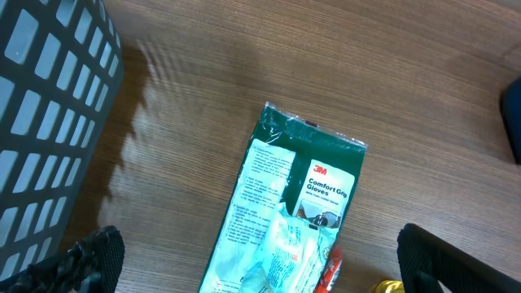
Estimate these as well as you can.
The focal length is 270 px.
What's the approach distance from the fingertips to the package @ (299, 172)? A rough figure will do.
approximately 19 centimeters
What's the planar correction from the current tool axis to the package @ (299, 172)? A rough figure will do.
right 4 centimeters, down 9 centimeters
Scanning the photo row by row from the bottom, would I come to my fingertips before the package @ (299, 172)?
yes
